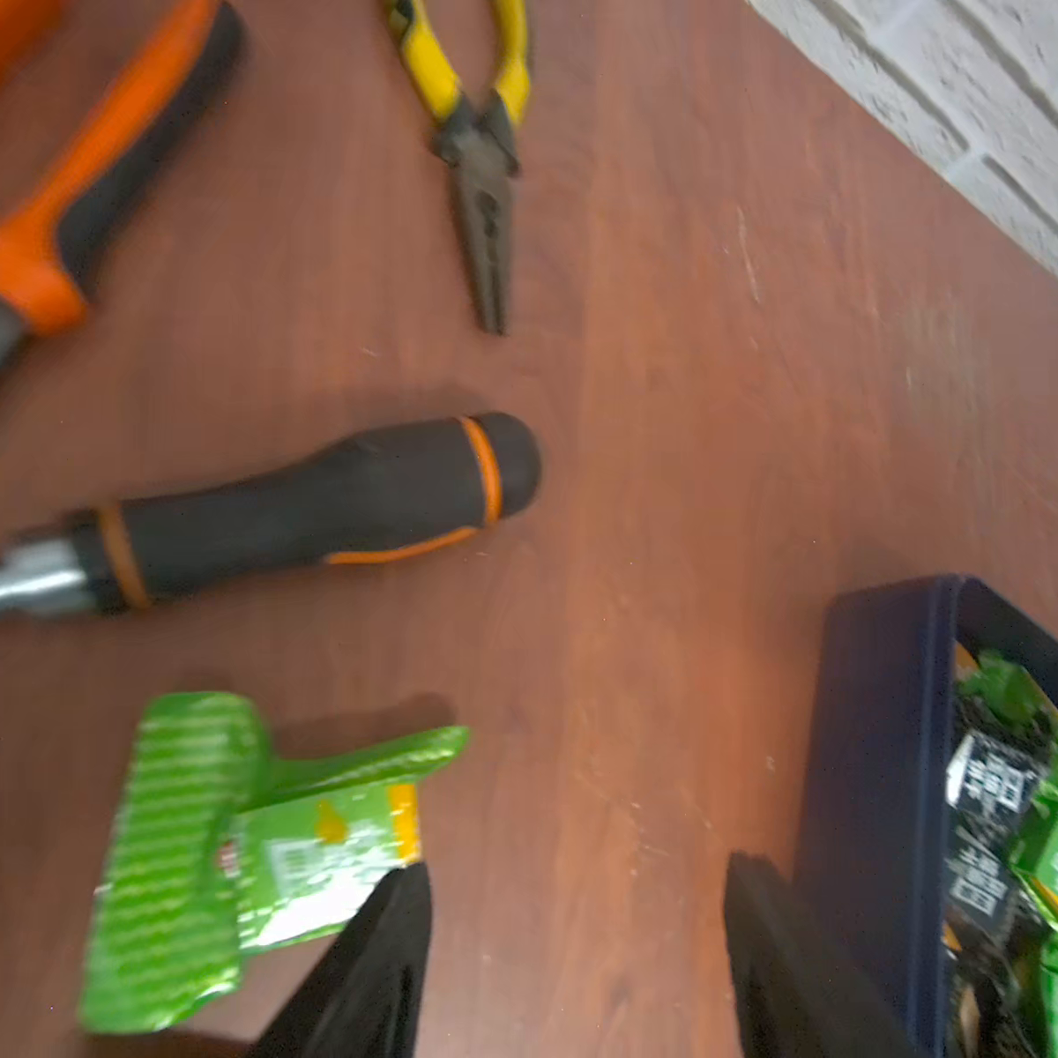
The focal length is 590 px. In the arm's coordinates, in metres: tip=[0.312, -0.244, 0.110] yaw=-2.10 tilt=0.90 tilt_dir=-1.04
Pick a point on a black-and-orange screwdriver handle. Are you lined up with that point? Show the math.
Black-and-orange screwdriver handle: pixel (299, 523)
Going straight down, the gripper lands at: (410, 813)
Offset right in the image ≈ -0.041 m
Offset up in the image ≈ 0.069 m
Image right, in the arm's axes = (cos(yaw), sin(yaw)) = (cos(-2.10), sin(-2.10)) = (-0.505, -0.863)
Image up, in the arm's axes = (-sin(yaw), cos(yaw)) = (0.863, -0.505)
Move = offset right × image right + offset up × image up = -0.041 × (-0.505, -0.863) + 0.069 × (0.863, -0.505) = (0.080, 0.001) m
Target = tip + move = (0.312, -0.244) + (0.080, 0.001) = (0.392, -0.243) m
Distance to move = √(0.080² + 0.001²) = 0.080 m
Lined up (within 0.02 m)? 0.080 ≥ 0.02, so no
